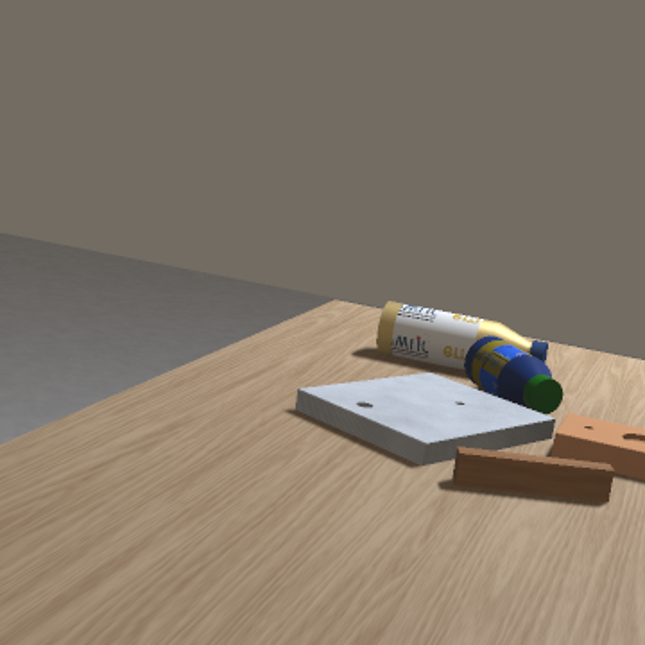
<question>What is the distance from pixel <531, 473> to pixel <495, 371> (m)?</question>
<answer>Around 0.21 meters</answer>
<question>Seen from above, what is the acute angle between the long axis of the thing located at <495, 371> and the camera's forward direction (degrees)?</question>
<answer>Around 20 deg</answer>
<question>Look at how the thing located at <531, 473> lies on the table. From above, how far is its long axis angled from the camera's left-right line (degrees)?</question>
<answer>Around 0 deg</answer>
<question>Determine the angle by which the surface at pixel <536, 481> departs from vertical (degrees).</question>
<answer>Around 0 deg</answer>
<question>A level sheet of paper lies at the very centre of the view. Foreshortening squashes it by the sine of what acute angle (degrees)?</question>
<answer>Around 12 deg</answer>
